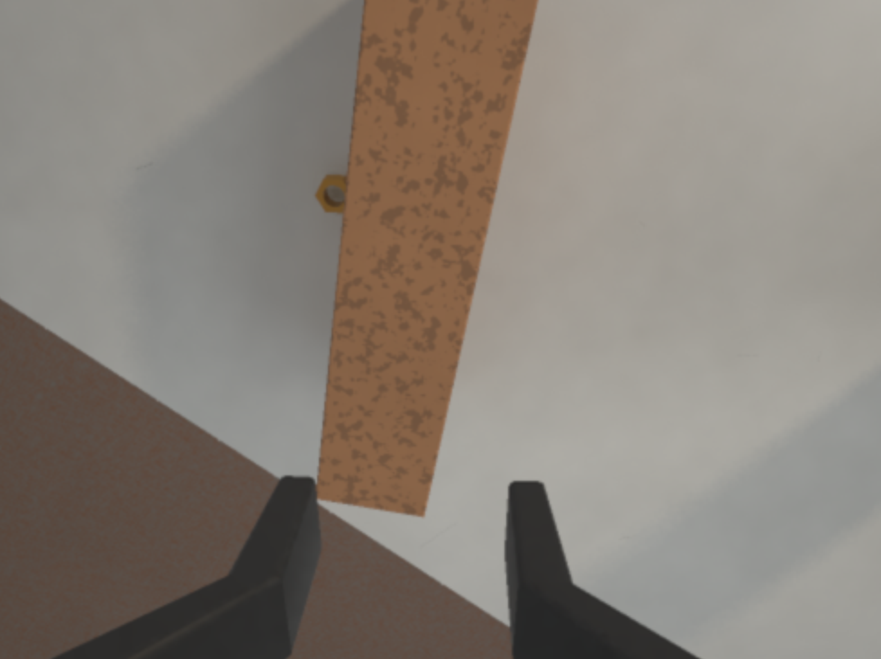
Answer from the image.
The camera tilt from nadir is 29°.
